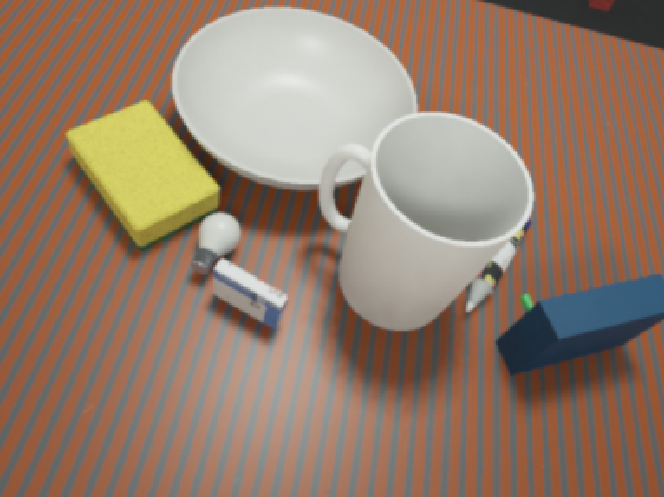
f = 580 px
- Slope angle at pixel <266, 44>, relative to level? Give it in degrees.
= 49
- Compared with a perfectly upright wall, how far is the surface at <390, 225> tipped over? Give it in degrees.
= 1
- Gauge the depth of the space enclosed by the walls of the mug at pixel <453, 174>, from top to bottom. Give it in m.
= 0.123
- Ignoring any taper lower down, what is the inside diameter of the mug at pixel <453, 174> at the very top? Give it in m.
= 0.092
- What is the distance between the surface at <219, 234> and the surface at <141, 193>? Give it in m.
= 0.062
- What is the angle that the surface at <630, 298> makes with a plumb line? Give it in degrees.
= 90
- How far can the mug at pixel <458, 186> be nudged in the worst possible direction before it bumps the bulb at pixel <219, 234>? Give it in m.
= 0.060
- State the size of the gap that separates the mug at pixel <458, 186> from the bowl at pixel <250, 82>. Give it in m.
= 0.005
